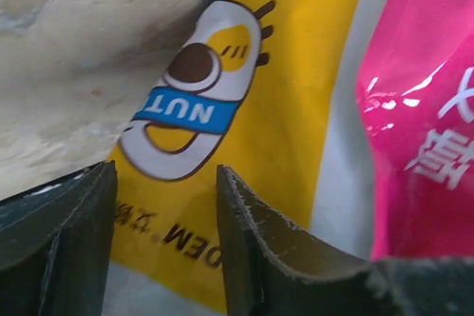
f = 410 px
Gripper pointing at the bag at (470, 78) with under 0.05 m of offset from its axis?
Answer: No.
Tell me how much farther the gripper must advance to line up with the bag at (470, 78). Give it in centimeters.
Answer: 1.6 cm ahead.
